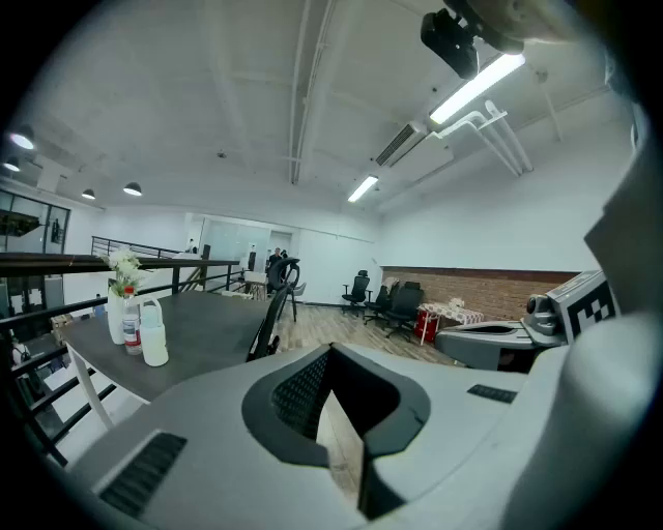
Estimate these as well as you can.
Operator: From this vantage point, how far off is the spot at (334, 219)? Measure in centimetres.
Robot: Looks like 413 cm.
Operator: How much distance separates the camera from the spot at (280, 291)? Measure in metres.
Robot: About 0.62 m.
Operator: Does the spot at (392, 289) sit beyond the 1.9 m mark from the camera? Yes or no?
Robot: Yes
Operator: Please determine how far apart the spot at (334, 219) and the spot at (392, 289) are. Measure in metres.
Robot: About 2.33 m.
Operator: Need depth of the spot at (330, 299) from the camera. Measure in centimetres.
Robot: Close to 432 cm.
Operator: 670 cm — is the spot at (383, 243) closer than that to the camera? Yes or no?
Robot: Yes
